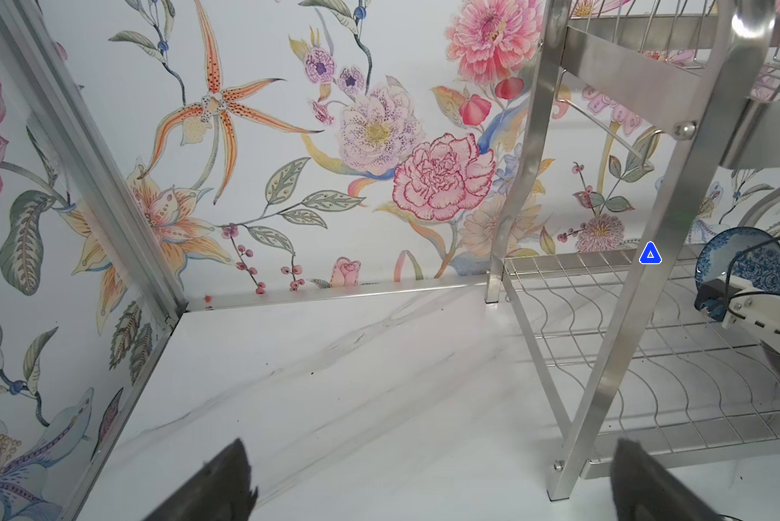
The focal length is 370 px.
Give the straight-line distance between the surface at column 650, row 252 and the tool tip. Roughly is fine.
Distance from the fingertips to the surface at column 650, row 252: 17 cm.
